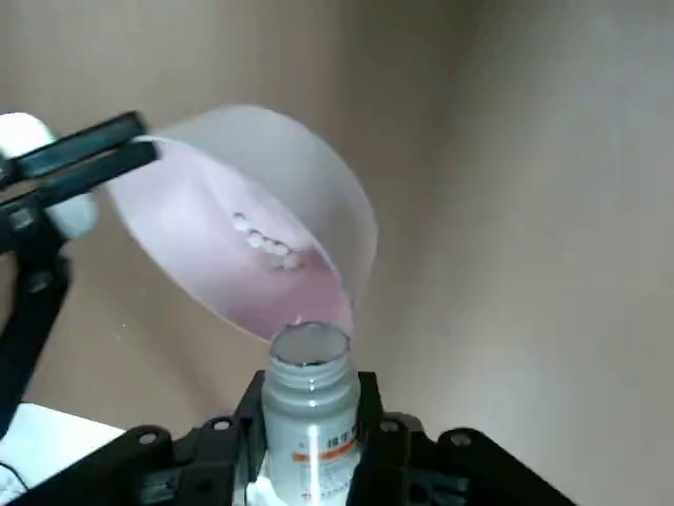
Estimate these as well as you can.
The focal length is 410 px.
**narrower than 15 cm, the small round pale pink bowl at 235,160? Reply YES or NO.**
YES

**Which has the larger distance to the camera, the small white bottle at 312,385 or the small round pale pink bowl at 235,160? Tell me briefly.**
The small round pale pink bowl, I'd say.

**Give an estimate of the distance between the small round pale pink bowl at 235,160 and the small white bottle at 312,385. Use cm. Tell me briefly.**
About 8.6 cm apart.

